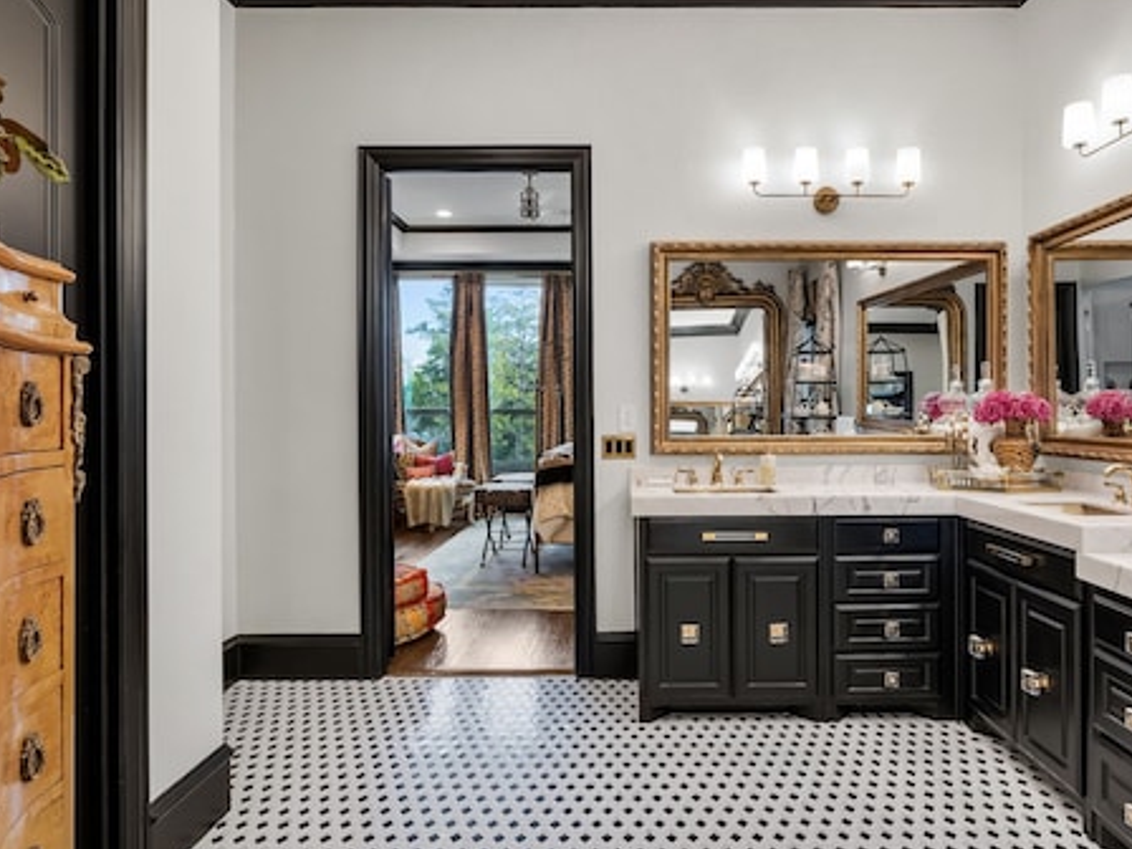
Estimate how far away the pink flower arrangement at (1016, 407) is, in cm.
306.0
